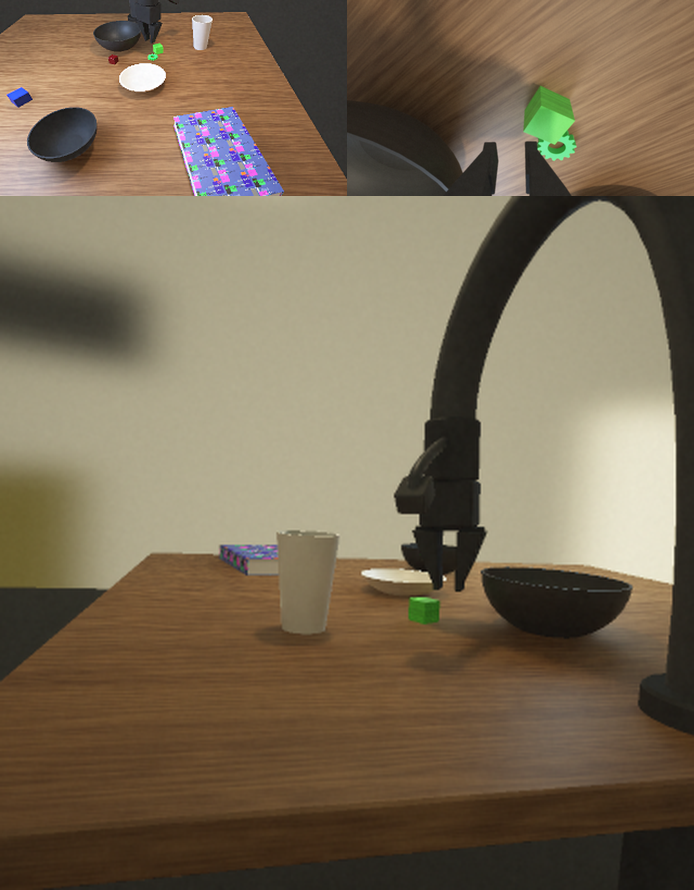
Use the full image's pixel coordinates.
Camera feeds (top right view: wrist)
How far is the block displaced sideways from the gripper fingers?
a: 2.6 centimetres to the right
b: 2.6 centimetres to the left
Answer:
a
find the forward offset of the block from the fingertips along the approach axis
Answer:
1.3 centimetres
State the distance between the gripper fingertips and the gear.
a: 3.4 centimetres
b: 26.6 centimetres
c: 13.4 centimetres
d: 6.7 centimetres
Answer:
d
